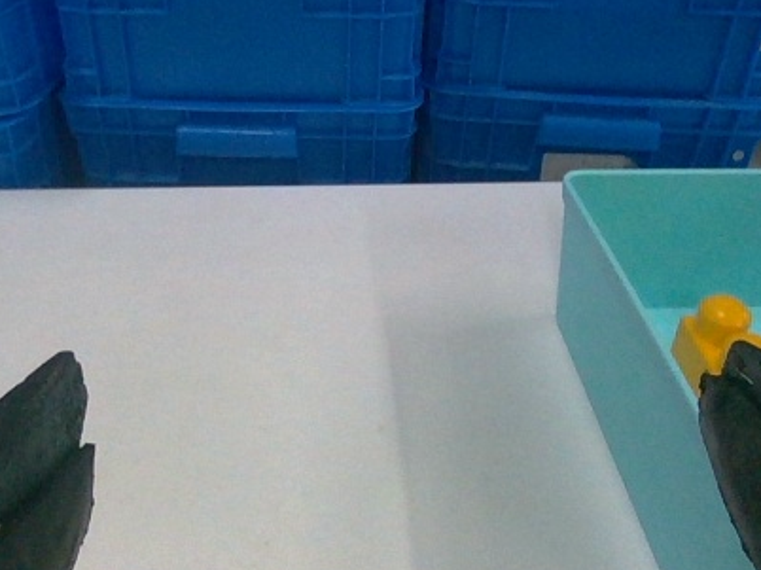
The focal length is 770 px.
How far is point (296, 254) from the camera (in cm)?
54.9
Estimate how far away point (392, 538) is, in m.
0.351
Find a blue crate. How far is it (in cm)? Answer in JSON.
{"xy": [188, 0], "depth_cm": 60.2}
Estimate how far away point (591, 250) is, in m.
0.394
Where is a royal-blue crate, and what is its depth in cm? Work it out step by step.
Pixel: (137, 142)
Opposite edges: (76, 142), (411, 142)
Size in pixels = 411 − 76 = 335 px
Physical size ≈ 29.2 cm
Depth = focal length × physical size ÷ size in pixels = 770 × 29.2 ÷ 335 = 67.1 cm
